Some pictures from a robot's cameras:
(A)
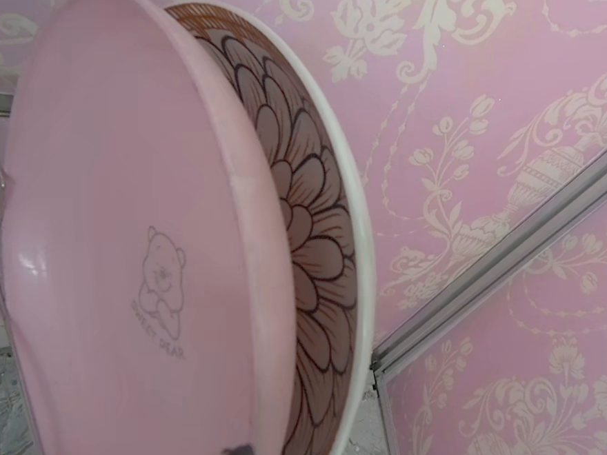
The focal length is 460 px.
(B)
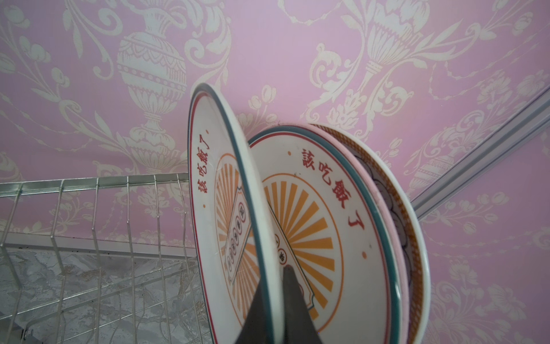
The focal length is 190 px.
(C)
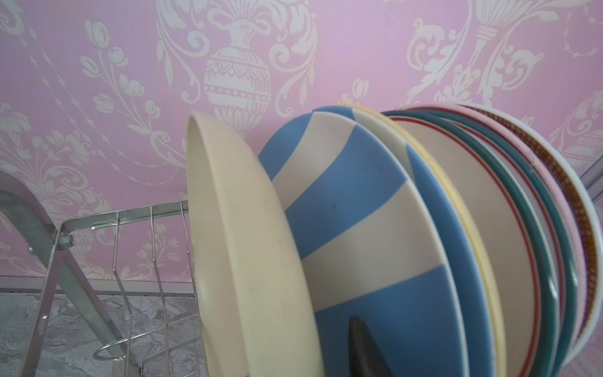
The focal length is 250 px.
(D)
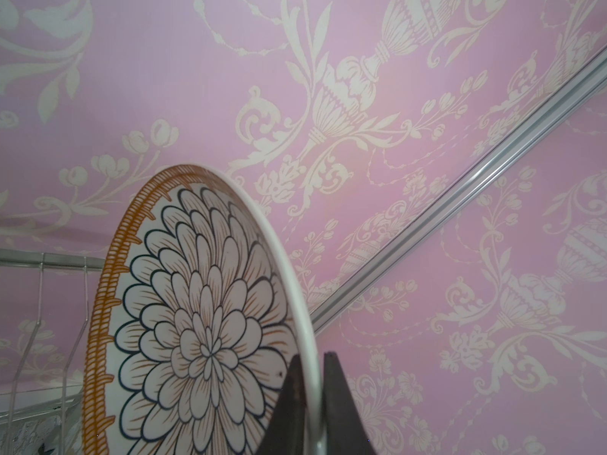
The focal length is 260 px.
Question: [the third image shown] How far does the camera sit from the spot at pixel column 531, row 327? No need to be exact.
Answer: 10 cm.

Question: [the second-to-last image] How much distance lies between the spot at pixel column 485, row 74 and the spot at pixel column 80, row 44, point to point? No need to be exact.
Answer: 48 cm.

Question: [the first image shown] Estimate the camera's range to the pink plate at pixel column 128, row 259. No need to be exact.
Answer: 21 cm.

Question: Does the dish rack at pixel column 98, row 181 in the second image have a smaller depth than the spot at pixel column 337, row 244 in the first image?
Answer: No.

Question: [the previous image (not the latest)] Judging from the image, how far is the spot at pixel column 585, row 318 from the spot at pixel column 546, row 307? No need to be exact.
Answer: 5 cm.

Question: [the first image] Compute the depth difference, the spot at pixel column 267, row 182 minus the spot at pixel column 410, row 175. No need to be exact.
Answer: -32 cm.

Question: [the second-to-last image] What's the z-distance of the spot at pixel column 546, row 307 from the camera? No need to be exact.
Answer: 10 cm.

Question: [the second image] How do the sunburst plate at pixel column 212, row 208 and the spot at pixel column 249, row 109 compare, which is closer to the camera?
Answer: The sunburst plate at pixel column 212, row 208.

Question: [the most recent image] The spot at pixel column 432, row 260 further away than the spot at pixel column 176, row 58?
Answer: Yes.

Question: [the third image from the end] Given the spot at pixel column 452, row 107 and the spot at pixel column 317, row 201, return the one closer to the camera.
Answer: The spot at pixel column 317, row 201.

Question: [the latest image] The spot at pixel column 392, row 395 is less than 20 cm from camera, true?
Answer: No.

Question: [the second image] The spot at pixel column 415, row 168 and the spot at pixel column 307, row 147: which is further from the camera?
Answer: The spot at pixel column 415, row 168.

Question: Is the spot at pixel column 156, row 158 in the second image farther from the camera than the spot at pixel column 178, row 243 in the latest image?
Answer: Yes.

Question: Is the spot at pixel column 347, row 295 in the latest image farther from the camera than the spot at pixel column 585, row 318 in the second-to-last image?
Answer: Yes.

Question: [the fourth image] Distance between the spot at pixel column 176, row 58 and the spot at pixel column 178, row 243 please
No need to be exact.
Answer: 13 cm.

